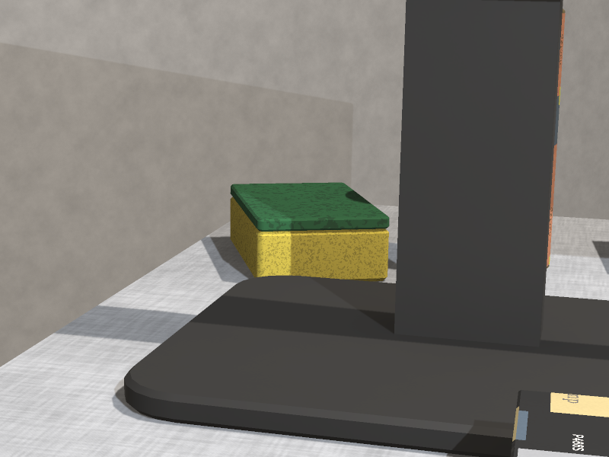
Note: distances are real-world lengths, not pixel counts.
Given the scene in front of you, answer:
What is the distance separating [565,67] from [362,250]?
128.59 inches

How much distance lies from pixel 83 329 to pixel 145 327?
0.083 feet

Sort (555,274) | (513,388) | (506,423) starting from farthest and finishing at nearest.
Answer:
(555,274) > (513,388) > (506,423)

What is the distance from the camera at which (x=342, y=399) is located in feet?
1.284

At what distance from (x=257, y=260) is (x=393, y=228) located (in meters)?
0.156

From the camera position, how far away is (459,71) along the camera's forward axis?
43.9 cm

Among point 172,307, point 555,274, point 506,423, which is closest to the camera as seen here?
point 506,423

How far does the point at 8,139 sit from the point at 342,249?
7.836 ft

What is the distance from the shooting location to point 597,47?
3.766 m

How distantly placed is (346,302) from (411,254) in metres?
0.061

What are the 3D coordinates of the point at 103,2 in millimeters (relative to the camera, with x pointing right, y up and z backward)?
(-483, 544, -2903)

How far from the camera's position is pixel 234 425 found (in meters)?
0.388

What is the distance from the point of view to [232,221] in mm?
652

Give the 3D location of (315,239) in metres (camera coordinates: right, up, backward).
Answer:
(0.005, -0.005, -0.572)

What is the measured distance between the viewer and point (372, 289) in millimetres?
531

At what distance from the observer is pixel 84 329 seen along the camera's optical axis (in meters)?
0.497

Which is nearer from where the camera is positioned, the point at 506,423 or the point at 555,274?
the point at 506,423

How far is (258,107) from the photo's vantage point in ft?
10.422

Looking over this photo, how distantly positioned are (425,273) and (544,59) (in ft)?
0.297

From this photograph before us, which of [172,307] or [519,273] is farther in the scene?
[172,307]

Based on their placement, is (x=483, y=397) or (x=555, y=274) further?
(x=555, y=274)

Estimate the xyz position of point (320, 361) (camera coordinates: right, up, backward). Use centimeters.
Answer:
(0.6, -4.7, -43.0)

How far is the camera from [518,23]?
430 mm
